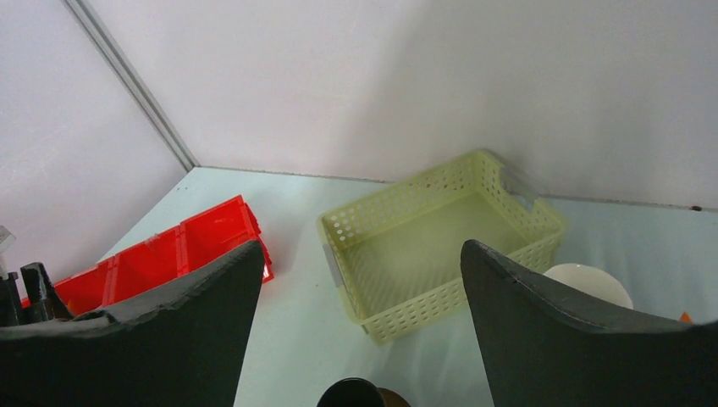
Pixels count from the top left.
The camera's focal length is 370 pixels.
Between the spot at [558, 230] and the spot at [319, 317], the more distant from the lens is the spot at [319, 317].
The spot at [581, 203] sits 568 mm from the camera.
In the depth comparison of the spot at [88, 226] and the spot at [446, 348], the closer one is the spot at [446, 348].
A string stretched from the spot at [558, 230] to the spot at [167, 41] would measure 761 mm.
